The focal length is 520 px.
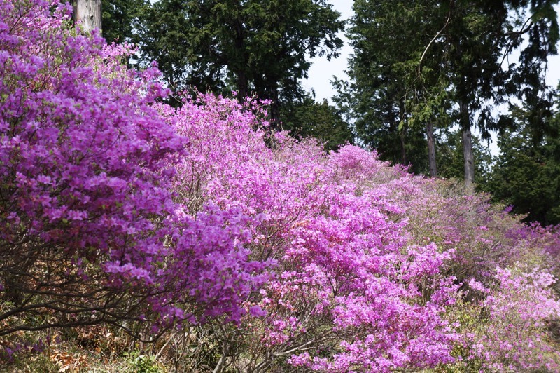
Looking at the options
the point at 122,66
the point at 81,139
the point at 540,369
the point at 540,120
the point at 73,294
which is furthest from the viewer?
the point at 540,120

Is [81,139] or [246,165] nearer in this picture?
[81,139]

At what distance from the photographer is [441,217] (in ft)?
38.7

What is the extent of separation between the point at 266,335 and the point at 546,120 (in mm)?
7404

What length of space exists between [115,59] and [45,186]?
4242 mm

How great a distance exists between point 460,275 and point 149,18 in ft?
64.1

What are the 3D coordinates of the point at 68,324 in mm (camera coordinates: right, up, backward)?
(-1297, -846, -3201)

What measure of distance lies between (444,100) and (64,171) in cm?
1005

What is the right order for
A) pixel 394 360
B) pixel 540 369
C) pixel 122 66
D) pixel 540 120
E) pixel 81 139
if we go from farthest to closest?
pixel 540 120 > pixel 540 369 > pixel 122 66 > pixel 394 360 > pixel 81 139

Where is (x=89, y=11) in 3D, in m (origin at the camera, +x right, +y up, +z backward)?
(-2.98, 2.73, -8.14)

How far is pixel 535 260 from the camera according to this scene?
12000 mm

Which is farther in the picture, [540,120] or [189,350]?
[540,120]

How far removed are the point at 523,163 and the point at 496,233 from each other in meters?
24.0

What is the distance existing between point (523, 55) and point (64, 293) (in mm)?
8672

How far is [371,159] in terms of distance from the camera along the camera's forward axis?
1667 cm

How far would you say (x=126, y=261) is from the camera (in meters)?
2.96

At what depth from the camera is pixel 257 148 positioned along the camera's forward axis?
8.39 meters

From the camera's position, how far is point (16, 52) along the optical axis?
3.47 meters

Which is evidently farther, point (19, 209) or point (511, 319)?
point (511, 319)

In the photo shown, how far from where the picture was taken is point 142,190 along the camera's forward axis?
2.86 meters

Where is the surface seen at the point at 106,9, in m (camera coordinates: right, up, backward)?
(-8.48, 8.65, -25.48)

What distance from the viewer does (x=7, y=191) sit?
2836 mm

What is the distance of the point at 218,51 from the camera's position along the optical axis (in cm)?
2359
